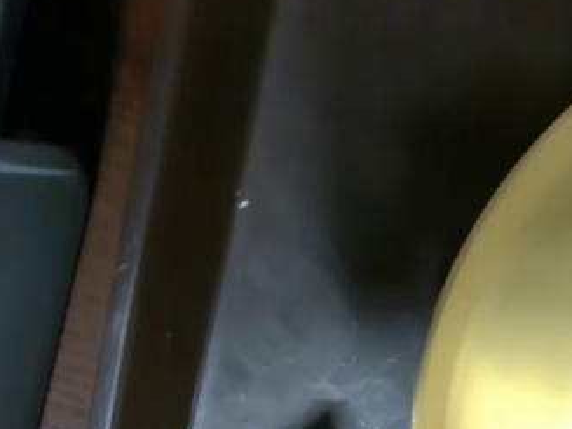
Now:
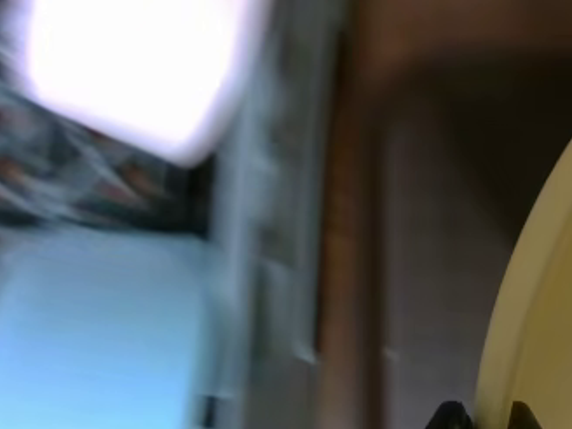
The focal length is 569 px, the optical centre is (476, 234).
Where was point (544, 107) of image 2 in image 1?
out of view
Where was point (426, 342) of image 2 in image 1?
[322, 190]
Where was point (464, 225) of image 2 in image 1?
out of view
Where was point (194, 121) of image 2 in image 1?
out of view
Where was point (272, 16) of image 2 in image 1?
out of view
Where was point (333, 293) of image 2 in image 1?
[139, 28]
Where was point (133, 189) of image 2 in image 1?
out of view
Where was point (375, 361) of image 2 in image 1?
[206, 201]
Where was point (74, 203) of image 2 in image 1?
out of view
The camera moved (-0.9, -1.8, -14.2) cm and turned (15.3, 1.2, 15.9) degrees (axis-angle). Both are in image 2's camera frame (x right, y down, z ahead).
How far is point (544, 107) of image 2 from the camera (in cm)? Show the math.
In image 1: out of view, so can't triangulate
Depth ≈ 27.7 cm
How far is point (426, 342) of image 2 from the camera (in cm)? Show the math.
In image 1: (322, 190)
Lens distortion: small
Corrected for the turn = (322, 190) rotated by (-15.3, -1.2, -15.9) degrees = (320, 389)
Disparity in x = 320 − 426 = -106 px
Pixels from centre = 320 − 476 = -156 px
Depth = (focal length × move right − pixels from centre × move ahead) ÷ disparity = (569 × (-0.9) − (-156) × (-14.2)) ÷ (-106) = (-512.1 − 2215.2) ÷ (-106) = -2727.3 ÷ (-106) = 25.7 cm
